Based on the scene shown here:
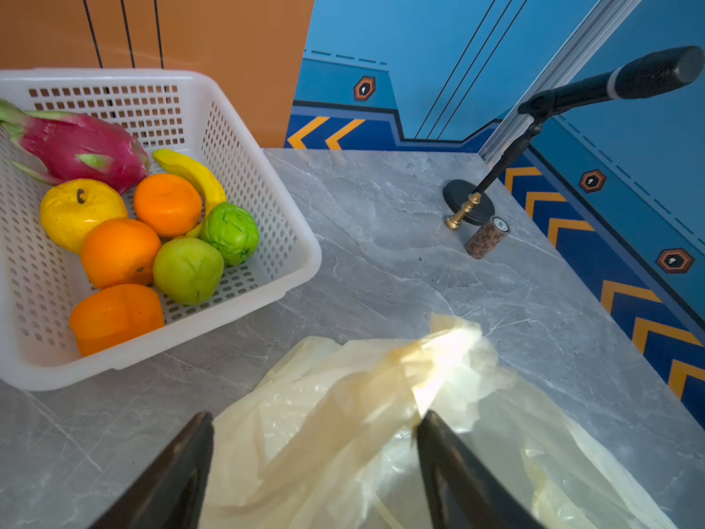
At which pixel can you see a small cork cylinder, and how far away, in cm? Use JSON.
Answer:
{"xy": [486, 237], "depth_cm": 55.6}

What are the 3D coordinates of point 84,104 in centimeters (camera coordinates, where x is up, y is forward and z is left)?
(18.7, 32.9, 33.5)

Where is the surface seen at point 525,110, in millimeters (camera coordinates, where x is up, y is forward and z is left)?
(252, 555, -297)

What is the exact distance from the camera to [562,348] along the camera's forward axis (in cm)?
54.5

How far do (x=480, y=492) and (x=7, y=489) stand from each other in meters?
0.35

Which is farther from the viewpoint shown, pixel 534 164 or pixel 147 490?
pixel 534 164

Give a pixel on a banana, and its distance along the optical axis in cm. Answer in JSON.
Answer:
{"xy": [192, 174], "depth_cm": 38.9}

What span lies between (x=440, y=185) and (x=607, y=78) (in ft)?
0.99

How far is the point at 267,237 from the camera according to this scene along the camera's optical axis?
0.37 meters

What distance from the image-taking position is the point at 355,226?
0.51 meters

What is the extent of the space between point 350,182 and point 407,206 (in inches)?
4.82

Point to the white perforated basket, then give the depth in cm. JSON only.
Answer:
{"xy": [86, 73], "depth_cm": 31.8}

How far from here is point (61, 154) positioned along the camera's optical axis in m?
0.28

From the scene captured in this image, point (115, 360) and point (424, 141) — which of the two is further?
point (424, 141)

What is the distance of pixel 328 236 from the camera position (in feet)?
1.57

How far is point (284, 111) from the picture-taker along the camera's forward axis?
0.52 meters

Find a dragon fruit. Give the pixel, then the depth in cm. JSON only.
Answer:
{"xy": [83, 146], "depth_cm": 28.9}

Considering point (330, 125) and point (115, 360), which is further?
point (330, 125)

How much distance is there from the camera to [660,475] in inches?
18.85

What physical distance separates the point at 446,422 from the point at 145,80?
19.10 inches

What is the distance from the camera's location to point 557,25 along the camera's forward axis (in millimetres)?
640
